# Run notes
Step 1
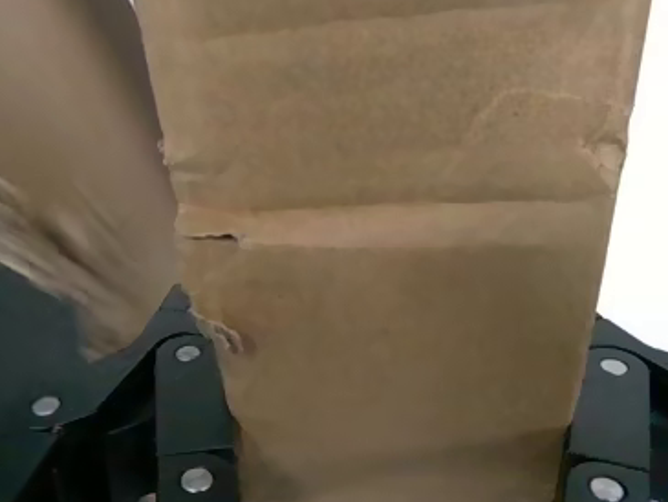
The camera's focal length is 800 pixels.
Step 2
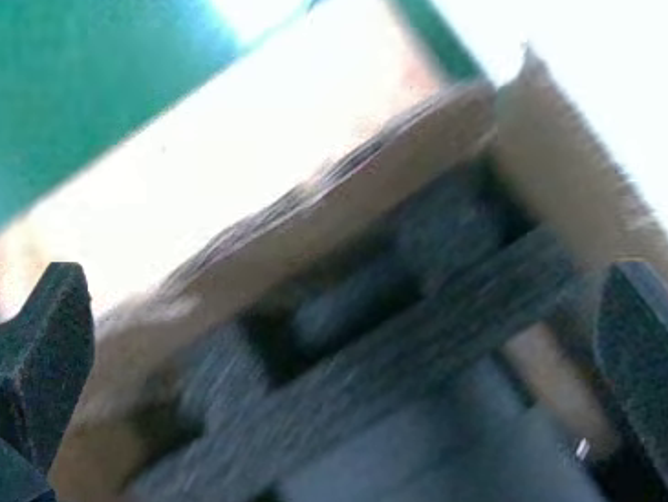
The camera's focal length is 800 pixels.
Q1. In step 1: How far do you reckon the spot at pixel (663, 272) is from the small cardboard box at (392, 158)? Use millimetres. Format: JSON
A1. {"estimate_mm": 463}

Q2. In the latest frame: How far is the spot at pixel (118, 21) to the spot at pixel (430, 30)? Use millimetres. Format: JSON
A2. {"estimate_mm": 180}

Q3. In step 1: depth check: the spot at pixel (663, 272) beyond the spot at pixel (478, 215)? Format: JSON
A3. {"estimate": true}

